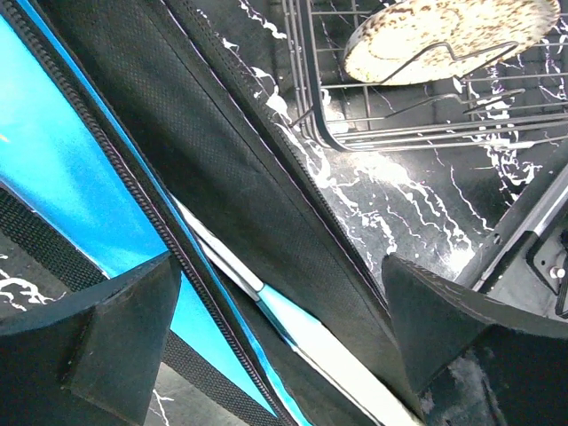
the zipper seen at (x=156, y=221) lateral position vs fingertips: 5 cm to the left
